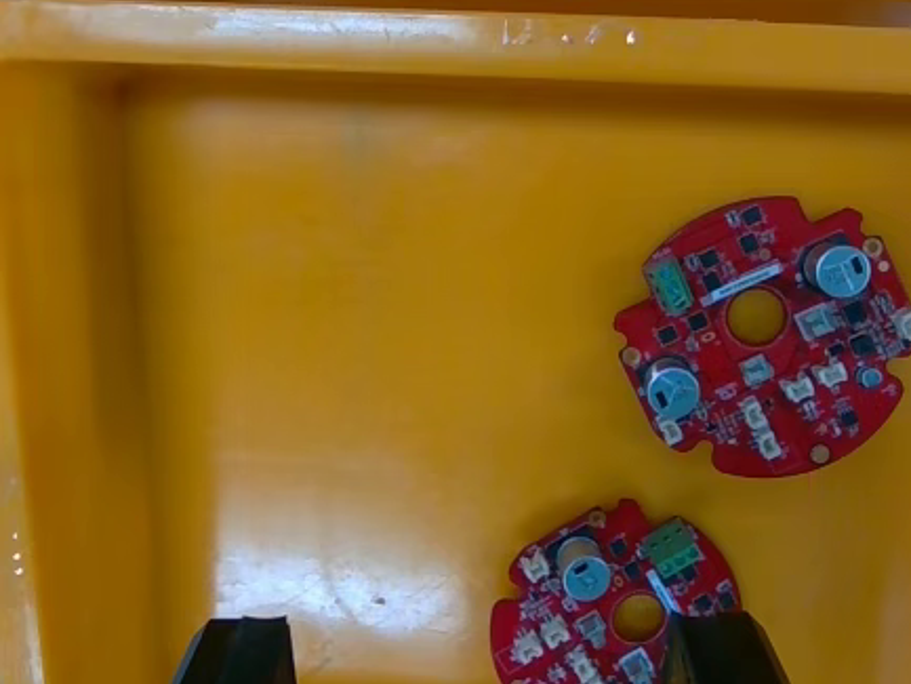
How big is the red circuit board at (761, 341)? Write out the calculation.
True span ≈ 9.0 cm
Endpoints: (638, 396), (900, 280)
Span in pixels = sqrt((900 - 638)^2 + (396 - 280)^2) = 287 px
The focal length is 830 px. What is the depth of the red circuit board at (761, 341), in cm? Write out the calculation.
Depth = focal length * true span / span in pixels = 830 * 9.0 / 287 = 26.0 cm
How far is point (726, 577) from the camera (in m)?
0.295
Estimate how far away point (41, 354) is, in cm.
23.9
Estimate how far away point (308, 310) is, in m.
0.281
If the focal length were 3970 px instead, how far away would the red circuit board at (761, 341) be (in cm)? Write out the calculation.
Depth = focal length * true span / span in pixels = 3970 * 9.0 / 287 = 124.5 cm
